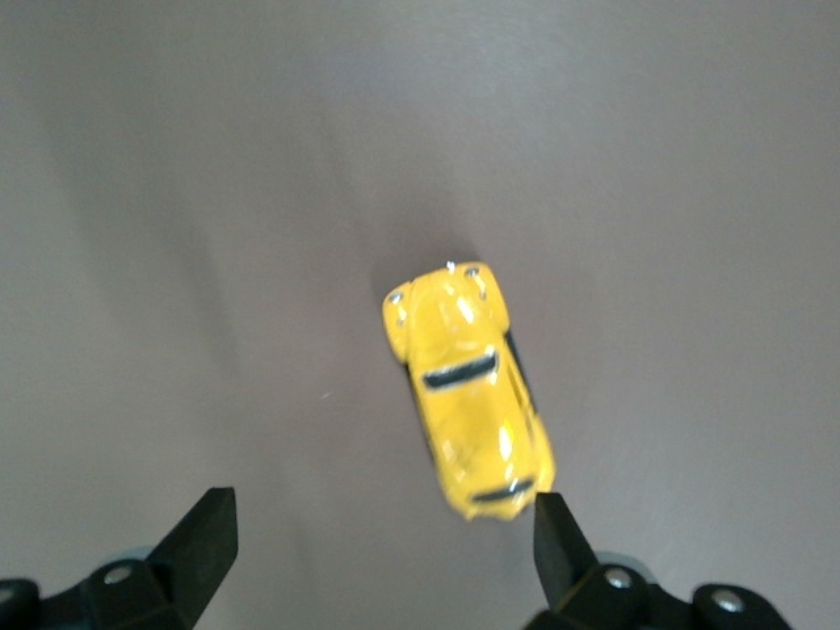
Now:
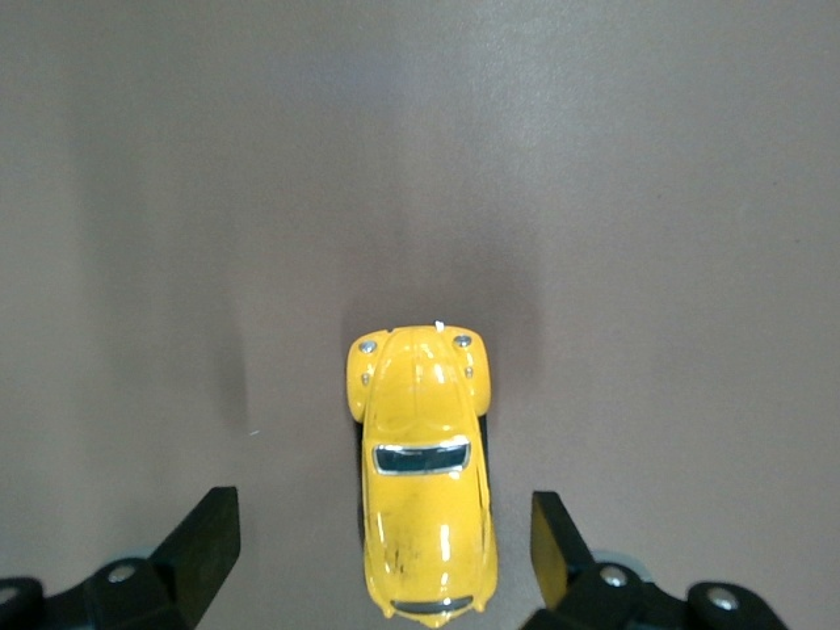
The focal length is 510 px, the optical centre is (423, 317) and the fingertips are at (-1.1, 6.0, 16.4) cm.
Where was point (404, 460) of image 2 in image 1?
[447, 379]
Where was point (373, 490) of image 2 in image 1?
[428, 410]
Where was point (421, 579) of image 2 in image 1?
[486, 469]
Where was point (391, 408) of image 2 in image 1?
[427, 340]
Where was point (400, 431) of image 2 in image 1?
[439, 356]
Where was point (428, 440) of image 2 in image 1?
[463, 357]
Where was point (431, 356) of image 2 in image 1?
[451, 291]
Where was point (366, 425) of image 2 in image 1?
[411, 361]
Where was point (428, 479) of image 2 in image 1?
[469, 387]
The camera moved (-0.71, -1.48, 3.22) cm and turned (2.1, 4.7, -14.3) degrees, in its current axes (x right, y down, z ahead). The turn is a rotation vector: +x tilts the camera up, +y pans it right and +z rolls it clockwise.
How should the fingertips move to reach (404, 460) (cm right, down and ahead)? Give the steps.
Same point in image 1: (447, 379)
Lens distortion: small
Corrected for the turn = (447, 379) rotated by (-2.1, -4.7, 14.3) degrees = (387, 397)
Disparity in y = 397 − 460 = -63 px
Pixels from centre = 397 − 317 = 80 px
Depth = (focal length × move down − pixels from centre × move ahead) / disparity = (510 × (-1.48) − 80 × 3.22) / (-63) = (-754.8 − 257.6) / (-63) = -1012.4 / (-63) = 16.1 cm
Right of the camera = (x − centre x) × depth / focal length = (404 − 423) × 16.1 / 510 = -0.6 cm
Down from the camera = (y − centre y) × depth / focal length = (460 − 317) × 16.1 / 510 = 4.5 cm
Offset = (right, down, depth) − fingertips = (-0.6, 4.5, 16.1) − (-1.1, 6.0, 16.4) = (0.5, -1.5, -0.3) cm
Between the fingers? maybe
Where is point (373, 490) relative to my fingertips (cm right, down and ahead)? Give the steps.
Same point in image 1: (428, 410)
Lens distortion: small
Corrected for the turn = (428, 410) rotated by (-2.1, -4.7, 14.3) degrees = (361, 423)
Disparity in y = 423 − 490 = -67 px
Pixels from centre = 423 − 317 = 106 px
Depth = (focal length × move down − pixels from centre × move ahead) / disparity = (510 × (-1.48) − 106 × 3.22) / (-67) = (-754.8 − 341.32) / (-67) = -1096.12 / (-67) = 16.4 cm
Right of the camera = (x − centre x) × depth / focal length = (373 − 423) × 16.4 / 510 = -1.6 cm
Down from the camera = (y − centre y) × depth / focal length = (490 − 317) × 16.4 / 510 = 5.6 cm
Offset = (right, down, depth) − fingertips = (-1.6, 5.6, 16.4) − (-1.1, 6.0, 16.4) = (-0.5, -0.4, 0.0) cm
Between the fingers? yes
